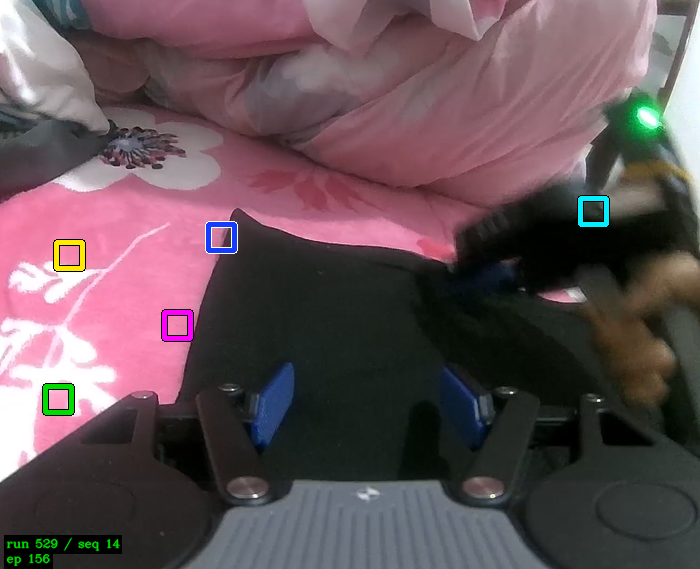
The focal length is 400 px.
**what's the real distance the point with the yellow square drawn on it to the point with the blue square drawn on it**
4.0 inches

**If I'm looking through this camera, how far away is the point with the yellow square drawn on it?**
6.8 inches

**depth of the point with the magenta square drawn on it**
6.5 inches

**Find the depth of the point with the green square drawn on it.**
4.3 inches

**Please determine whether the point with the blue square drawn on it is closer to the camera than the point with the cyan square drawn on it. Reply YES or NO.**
NO

